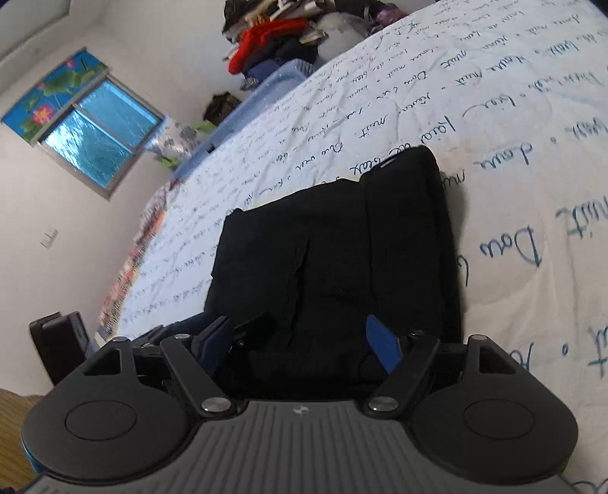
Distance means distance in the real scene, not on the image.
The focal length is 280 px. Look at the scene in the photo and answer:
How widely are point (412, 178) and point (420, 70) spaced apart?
233mm

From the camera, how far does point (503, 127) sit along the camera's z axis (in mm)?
158

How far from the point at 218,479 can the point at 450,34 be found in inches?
19.43

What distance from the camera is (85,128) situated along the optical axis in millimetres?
1923

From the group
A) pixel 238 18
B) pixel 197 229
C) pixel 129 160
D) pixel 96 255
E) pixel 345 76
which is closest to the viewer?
pixel 345 76

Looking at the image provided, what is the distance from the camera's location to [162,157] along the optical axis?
7.878 ft

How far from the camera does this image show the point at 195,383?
0.063 metres

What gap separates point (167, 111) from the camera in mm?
2531

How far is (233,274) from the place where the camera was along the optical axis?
0.949 feet

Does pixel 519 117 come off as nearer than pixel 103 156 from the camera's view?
Yes

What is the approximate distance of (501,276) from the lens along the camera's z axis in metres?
0.120

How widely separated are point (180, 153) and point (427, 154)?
8.631 ft

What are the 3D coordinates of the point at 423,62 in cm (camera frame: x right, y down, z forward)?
(16.0, -26.0, 28.9)

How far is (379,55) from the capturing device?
406 millimetres

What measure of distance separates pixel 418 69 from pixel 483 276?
0.987ft

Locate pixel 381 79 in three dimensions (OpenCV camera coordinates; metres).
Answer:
(0.113, -0.257, 0.343)

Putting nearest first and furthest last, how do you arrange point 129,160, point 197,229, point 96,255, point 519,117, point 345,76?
point 519,117
point 345,76
point 197,229
point 96,255
point 129,160

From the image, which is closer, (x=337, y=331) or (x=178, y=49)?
(x=337, y=331)

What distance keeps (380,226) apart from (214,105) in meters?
3.152

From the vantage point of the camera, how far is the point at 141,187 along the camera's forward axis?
7.463 ft

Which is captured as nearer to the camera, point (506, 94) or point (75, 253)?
point (506, 94)

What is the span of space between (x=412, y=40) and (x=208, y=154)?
1.316 m

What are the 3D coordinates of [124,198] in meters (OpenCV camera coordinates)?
(-1.596, -0.523, 2.149)
